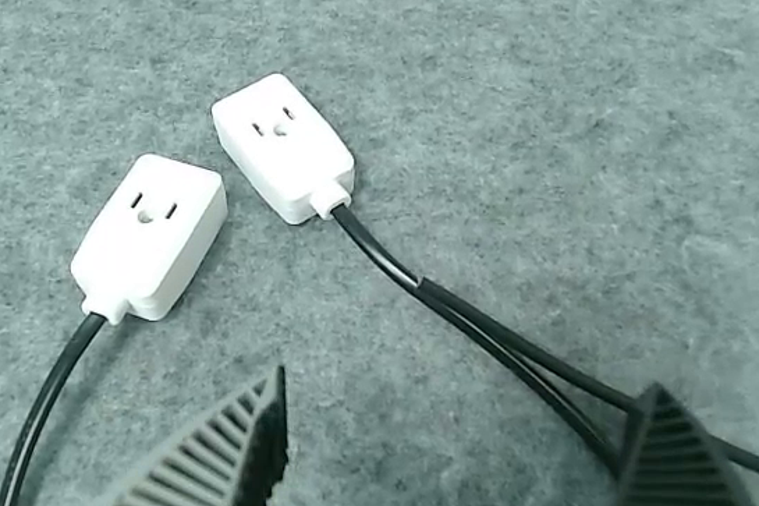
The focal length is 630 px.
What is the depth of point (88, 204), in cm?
21.4
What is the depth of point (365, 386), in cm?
19.2
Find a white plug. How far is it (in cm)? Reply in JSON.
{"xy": [149, 237], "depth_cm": 18.6}
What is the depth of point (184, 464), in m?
0.093
